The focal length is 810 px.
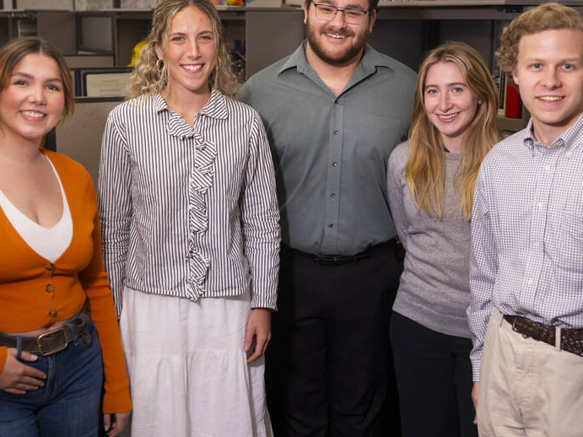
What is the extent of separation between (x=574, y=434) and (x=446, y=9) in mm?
2018

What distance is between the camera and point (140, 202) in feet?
6.18

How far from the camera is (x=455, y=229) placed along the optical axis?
1890 mm

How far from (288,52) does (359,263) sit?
2126 millimetres

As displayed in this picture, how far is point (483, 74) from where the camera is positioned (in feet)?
6.12

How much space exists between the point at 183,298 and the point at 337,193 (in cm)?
51

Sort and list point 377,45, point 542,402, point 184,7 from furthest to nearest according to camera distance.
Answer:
point 377,45
point 184,7
point 542,402

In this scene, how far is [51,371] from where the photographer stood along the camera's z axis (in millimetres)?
1621

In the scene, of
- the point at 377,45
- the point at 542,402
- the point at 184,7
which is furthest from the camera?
the point at 377,45

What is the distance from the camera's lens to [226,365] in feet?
6.45

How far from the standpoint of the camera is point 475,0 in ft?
9.38

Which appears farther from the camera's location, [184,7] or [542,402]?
[184,7]

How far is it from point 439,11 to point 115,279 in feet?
6.00

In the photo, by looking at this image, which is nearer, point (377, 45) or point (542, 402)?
point (542, 402)

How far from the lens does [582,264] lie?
4.96ft

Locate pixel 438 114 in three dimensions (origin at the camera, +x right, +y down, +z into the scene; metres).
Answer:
(0.35, -0.25, 1.88)

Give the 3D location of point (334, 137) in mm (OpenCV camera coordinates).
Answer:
(115, -215, 2138)

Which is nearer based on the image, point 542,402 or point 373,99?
point 542,402

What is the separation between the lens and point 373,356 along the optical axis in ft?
7.28

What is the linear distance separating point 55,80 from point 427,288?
96cm

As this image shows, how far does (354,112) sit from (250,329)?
2.08ft

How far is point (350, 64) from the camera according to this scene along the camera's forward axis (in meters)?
2.18

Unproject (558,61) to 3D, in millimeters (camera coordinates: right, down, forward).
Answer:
(509, -301, 1504)
